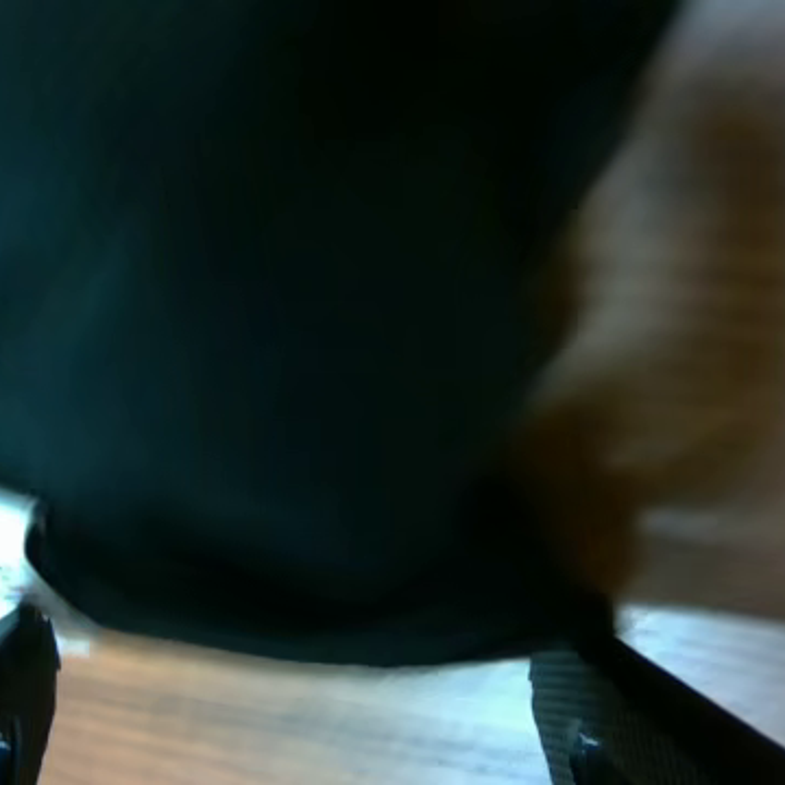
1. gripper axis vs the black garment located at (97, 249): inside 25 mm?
no
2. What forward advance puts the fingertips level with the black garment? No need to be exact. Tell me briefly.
About 34 mm, forward only.
